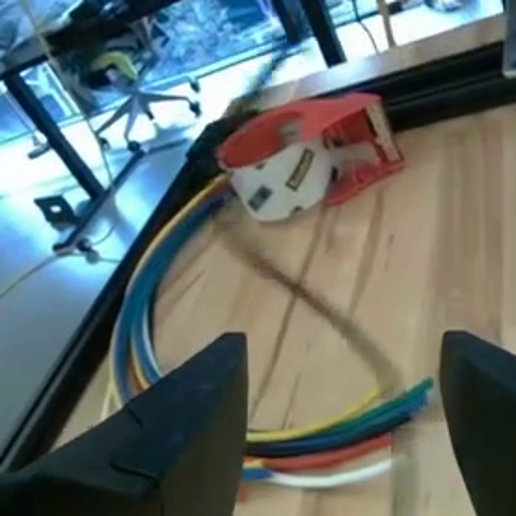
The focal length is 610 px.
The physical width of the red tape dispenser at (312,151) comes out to 8.4 centimeters.
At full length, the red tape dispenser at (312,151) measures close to 12.1 centimeters.
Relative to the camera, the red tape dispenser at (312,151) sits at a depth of 43.4 centimeters.
